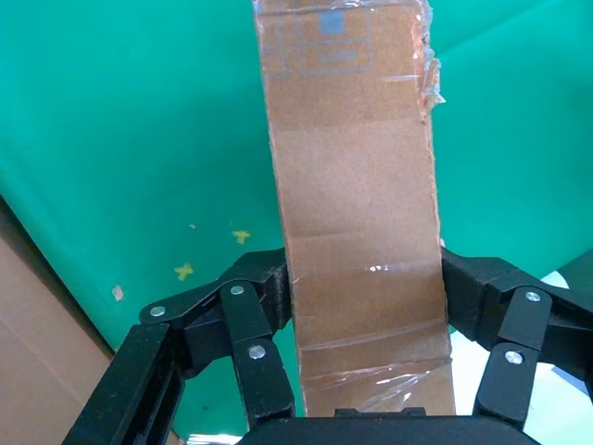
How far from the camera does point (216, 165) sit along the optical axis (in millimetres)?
351

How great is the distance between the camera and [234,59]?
0.332 metres

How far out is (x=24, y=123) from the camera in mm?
321

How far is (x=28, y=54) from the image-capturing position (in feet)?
1.020

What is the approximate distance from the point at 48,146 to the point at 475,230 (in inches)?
15.23

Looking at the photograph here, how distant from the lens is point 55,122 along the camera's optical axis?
0.324 metres

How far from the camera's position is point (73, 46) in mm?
314

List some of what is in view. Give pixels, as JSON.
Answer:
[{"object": "box", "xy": [355, 185]}]

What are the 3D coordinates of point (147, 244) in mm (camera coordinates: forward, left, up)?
(358, 127, -19)

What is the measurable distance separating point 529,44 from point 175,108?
329mm

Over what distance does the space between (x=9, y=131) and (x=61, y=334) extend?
0.163 meters

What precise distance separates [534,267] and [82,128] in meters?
0.451

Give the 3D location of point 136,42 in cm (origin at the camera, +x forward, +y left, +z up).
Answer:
(31.9, 12.1, 13.8)

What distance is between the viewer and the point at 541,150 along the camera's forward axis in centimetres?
39.1

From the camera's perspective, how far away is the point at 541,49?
36.8 centimetres
